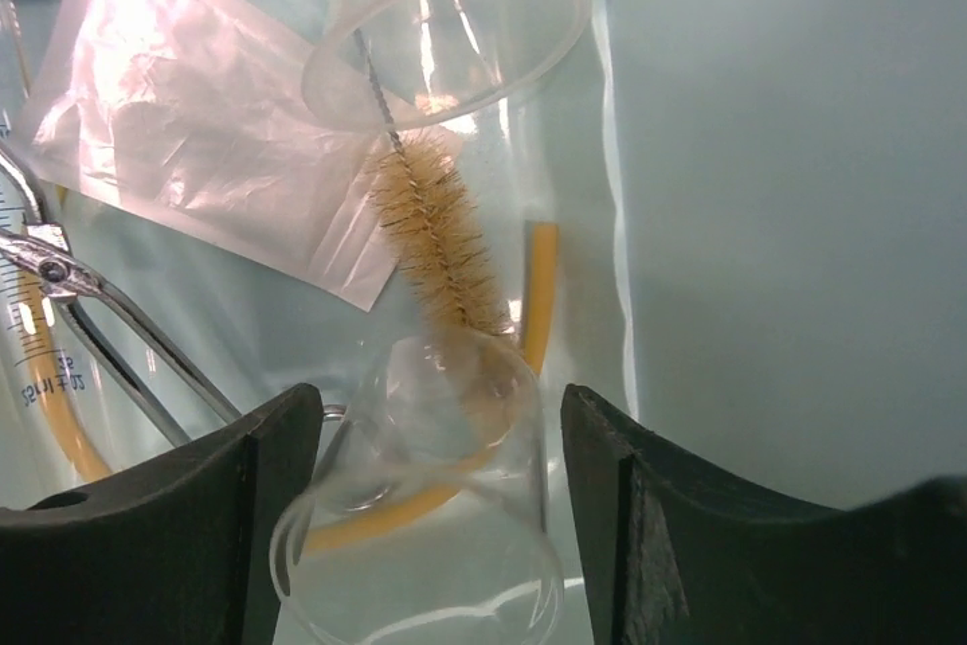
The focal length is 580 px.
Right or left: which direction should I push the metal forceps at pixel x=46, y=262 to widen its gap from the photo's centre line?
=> left
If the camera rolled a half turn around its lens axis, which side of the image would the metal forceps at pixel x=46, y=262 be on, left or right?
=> right
